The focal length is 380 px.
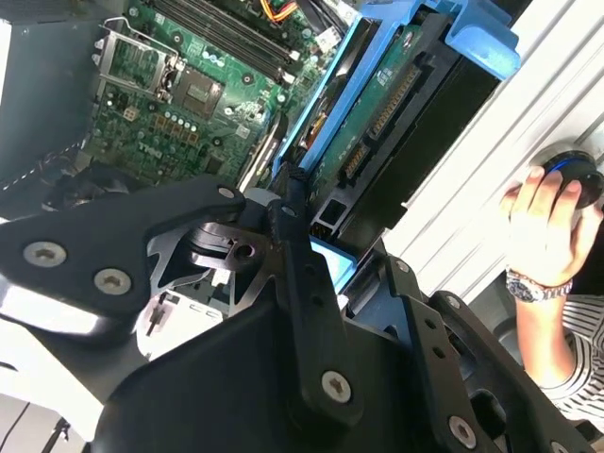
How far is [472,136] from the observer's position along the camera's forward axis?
41.9 cm

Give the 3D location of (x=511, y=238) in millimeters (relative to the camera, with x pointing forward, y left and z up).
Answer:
(451, -256, -16)

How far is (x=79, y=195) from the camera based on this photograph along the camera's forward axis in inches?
12.78

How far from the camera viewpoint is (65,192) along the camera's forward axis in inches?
12.63

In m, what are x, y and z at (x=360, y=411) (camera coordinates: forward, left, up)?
(0.063, -0.010, -0.031)

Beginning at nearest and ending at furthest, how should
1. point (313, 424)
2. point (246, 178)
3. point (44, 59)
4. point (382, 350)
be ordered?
1. point (313, 424)
2. point (382, 350)
3. point (44, 59)
4. point (246, 178)

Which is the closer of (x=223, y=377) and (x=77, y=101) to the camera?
(x=223, y=377)

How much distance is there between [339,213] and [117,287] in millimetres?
78

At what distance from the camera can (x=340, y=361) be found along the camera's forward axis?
0.228ft

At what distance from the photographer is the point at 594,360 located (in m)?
0.59

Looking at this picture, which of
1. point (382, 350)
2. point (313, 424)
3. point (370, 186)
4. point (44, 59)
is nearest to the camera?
point (313, 424)

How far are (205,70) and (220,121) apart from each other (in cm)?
5.2

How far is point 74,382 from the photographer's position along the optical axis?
6.0cm

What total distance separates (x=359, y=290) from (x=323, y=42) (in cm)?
23.1

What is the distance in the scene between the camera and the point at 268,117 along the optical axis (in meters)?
0.39

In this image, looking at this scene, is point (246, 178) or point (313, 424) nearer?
point (313, 424)

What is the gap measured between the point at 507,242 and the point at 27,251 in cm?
50.2

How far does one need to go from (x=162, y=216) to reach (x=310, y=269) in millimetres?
38

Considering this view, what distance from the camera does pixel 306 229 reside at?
11.3 cm

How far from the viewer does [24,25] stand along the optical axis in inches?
9.30

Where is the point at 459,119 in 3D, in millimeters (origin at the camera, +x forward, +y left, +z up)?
(109, -46, 31)

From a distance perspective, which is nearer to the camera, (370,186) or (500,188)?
(370,186)

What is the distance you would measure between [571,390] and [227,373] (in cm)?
71.3
